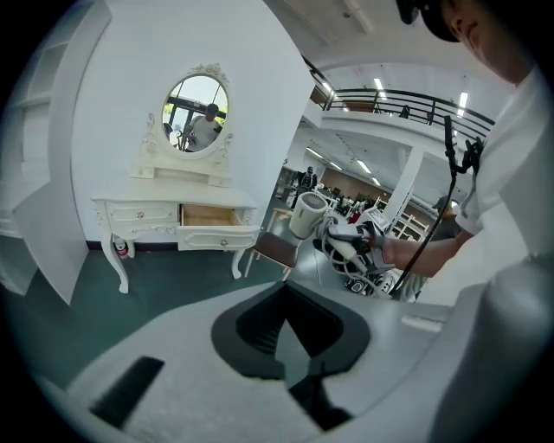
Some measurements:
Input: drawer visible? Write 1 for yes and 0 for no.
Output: 1
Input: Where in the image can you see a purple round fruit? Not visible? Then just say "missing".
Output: missing
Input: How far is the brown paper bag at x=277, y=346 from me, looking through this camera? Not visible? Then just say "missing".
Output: missing
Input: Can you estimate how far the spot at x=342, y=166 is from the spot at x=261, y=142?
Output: Roughly 429.0 centimetres
